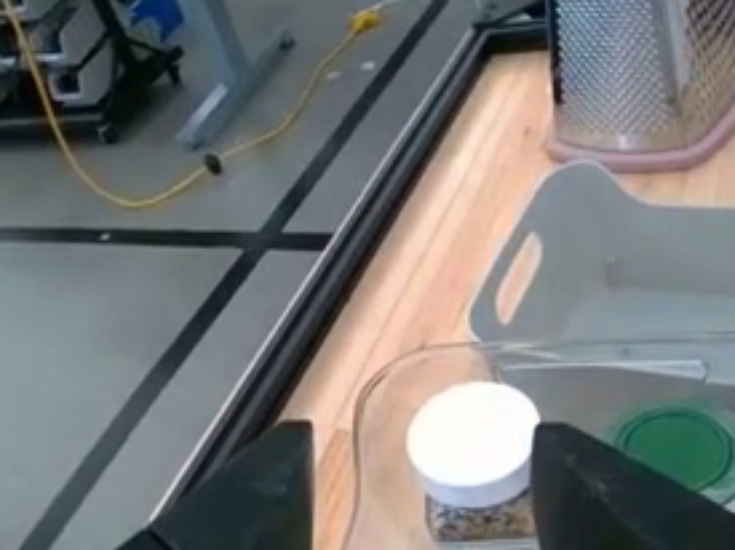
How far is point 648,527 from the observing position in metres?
0.075

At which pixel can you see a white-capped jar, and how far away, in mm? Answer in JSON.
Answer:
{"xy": [477, 500], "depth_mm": 275}

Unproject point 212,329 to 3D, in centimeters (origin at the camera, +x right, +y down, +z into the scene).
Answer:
(-37.3, 13.3, 206.3)

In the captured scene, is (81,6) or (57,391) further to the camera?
(81,6)

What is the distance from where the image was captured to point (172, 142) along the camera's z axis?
2947 millimetres

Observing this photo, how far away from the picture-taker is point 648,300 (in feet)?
1.534

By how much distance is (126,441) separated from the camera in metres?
1.829

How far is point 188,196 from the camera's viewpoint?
8.622ft

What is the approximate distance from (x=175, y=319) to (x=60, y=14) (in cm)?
135.8

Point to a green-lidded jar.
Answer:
[682,465]

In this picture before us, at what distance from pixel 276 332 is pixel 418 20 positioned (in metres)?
2.824

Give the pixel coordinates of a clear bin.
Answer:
(557, 401)

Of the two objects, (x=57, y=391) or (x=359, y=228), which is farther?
(x=57, y=391)

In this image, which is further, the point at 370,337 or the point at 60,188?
the point at 60,188

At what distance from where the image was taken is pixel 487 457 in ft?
0.909

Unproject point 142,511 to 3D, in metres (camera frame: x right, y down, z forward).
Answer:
(-0.440, 0.463, 1.660)

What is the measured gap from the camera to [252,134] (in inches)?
111.10

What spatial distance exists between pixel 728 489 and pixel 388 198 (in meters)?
0.368

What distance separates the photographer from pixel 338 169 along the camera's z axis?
2.492 metres

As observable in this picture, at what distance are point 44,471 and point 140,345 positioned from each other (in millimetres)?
387
